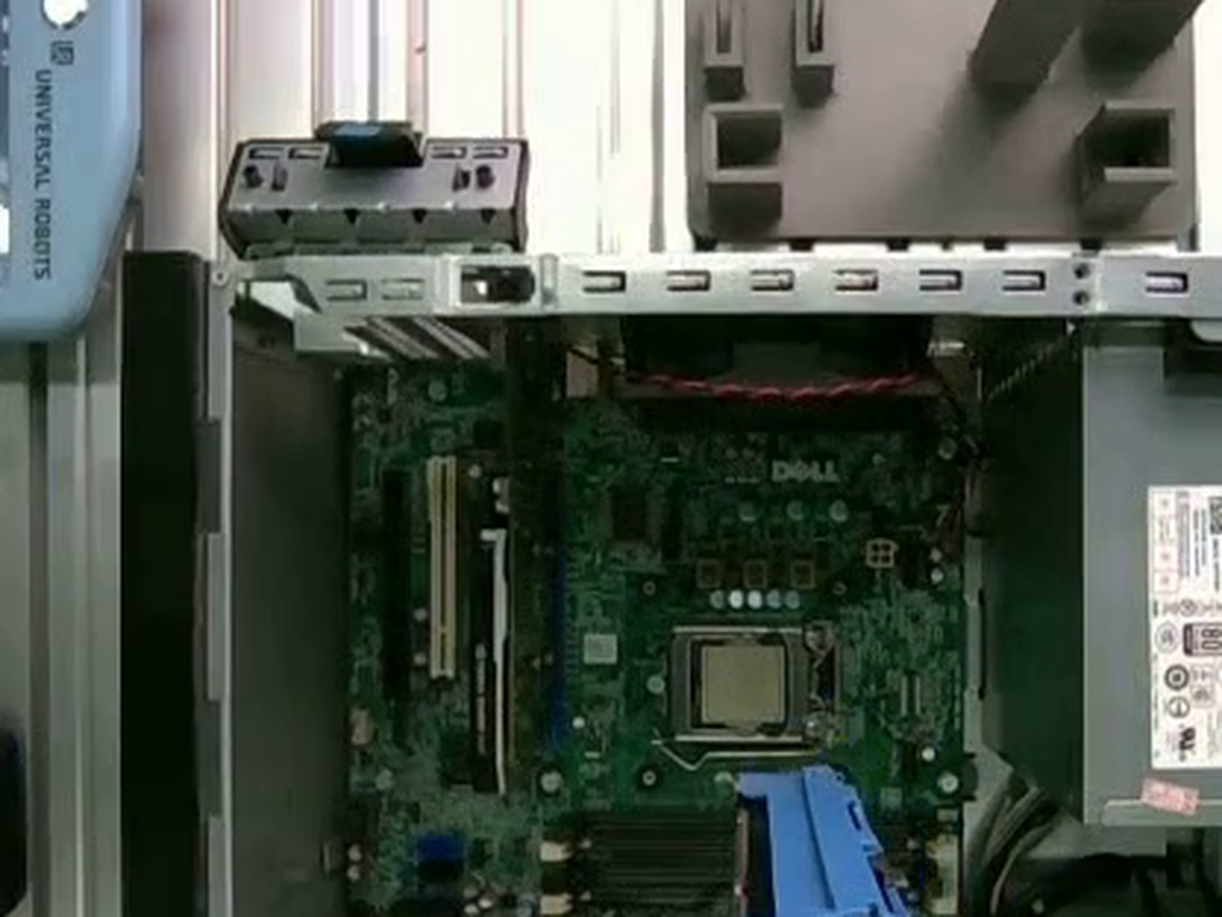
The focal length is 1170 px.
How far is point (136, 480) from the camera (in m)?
0.304
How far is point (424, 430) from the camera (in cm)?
45.9
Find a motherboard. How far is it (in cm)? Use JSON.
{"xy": [621, 603], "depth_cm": 45.8}
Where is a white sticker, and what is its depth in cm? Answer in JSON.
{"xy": [1220, 539], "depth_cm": 31.8}
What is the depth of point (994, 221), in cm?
47.0
